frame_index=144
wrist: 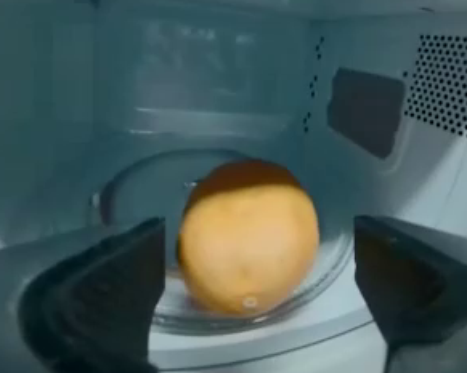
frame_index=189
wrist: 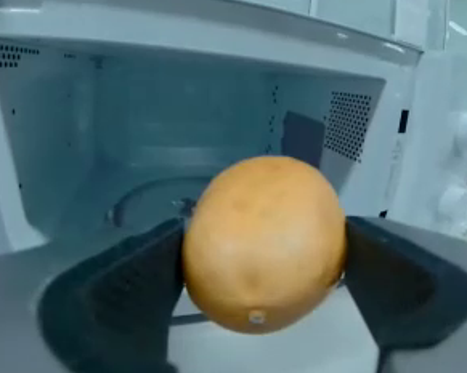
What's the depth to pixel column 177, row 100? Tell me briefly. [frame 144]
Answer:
Pixel column 177, row 100 sits 30 cm from the camera.
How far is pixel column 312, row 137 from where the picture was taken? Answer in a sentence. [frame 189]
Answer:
The range from the camera to pixel column 312, row 137 is 28 cm.
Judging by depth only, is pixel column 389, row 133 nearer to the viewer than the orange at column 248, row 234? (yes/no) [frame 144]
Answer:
No
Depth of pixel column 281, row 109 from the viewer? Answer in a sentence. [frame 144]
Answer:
The z-distance from the camera to pixel column 281, row 109 is 33 cm.
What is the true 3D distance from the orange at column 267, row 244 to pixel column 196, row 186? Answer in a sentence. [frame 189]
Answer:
The distance separating the orange at column 267, row 244 and pixel column 196, row 186 is roughly 29 cm.
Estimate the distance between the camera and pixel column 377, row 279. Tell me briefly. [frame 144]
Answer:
Pixel column 377, row 279 sits 7 cm from the camera.
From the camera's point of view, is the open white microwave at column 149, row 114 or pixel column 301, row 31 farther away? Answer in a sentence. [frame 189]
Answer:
When pixel column 301, row 31 and the open white microwave at column 149, row 114 are compared by camera distance, the farther is the open white microwave at column 149, row 114.
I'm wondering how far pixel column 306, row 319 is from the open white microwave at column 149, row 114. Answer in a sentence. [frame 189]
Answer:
The estimated distance from pixel column 306, row 319 to the open white microwave at column 149, row 114 is 35 cm.
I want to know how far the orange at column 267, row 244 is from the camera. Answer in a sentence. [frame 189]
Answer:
Measured from the camera, the orange at column 267, row 244 is 8 cm away.
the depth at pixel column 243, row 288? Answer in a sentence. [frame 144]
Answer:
As far as I can tell, pixel column 243, row 288 is 10 cm from the camera.
